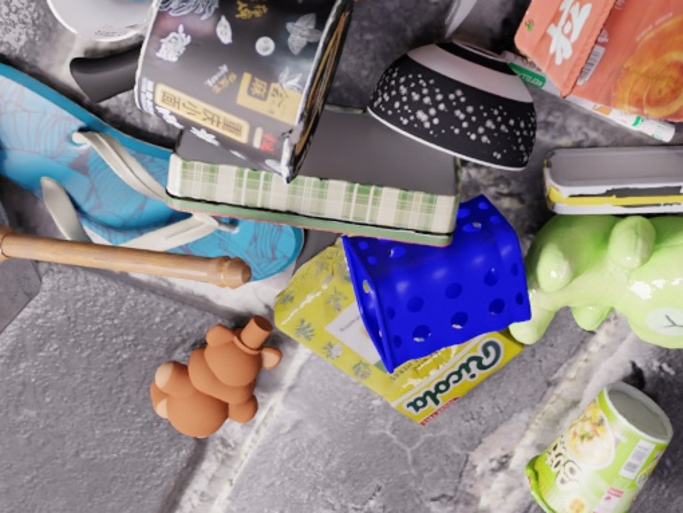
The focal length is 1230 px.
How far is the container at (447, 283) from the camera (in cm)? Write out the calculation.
Opposite edges: (356, 306), (523, 253)
Real span parallel to the image plane ≈ 12.9 cm
Span in pixels = sqrt((523 - 356)^2 + (306 - 253)^2) = 175 px
Distance from the camera = focal length * real span / span in pixels = 1230 * 12.9 / 175 = 90.7 cm
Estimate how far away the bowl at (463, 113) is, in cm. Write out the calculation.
Opposite edges: (382, 73), (536, 137)
Real span parallel to the image plane ≈ 11.7 cm
Span in pixels = sqrt((536 - 382)^2 + (137 - 73)^2) = 167 px
Distance from the camera = focal length * real span / span in pixels = 1230 * 11.7 / 167 = 86.2 cm
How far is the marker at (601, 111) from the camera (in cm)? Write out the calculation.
Opposite edges: (502, 59), (673, 137)
Real span parallel to the image plane ≈ 14.0 cm
Span in pixels = sqrt((673 - 502)^2 + (137 - 59)^2) = 188 px
Distance from the camera = focal length * real span / span in pixels = 1230 * 14.0 / 188 = 91.6 cm
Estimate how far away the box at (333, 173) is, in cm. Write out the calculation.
Opposite edges: (171, 153), (458, 196)
Real span parallel to the image plane ≈ 20.9 cm
Span in pixels = sqrt((458 - 171)^2 + (196 - 153)^2) = 290 px
Distance from the camera = focal length * real span / span in pixels = 1230 * 20.9 / 290 = 88.6 cm
